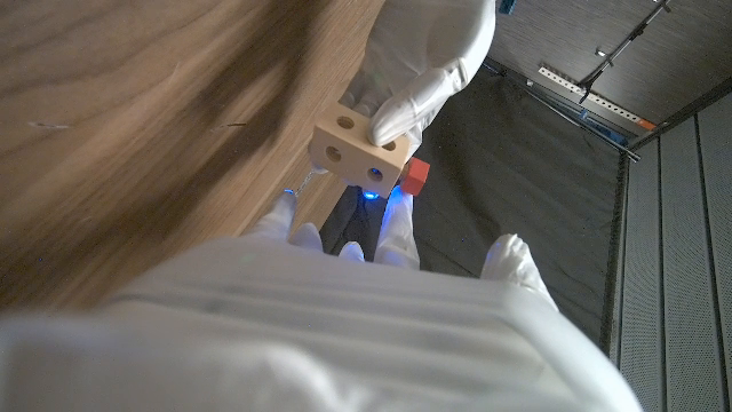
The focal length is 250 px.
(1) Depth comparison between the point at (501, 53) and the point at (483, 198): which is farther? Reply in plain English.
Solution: The point at (501, 53) is deeper.
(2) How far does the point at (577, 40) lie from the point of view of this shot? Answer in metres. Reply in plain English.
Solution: Roughly 1.651 metres.
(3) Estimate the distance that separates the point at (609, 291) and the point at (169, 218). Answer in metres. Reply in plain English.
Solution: They're about 1.031 metres apart.
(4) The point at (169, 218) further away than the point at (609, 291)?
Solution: No.
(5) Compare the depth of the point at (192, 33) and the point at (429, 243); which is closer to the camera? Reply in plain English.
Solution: The point at (192, 33) sits closer.
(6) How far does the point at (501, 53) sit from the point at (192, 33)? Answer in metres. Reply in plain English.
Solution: approx 2.309 metres
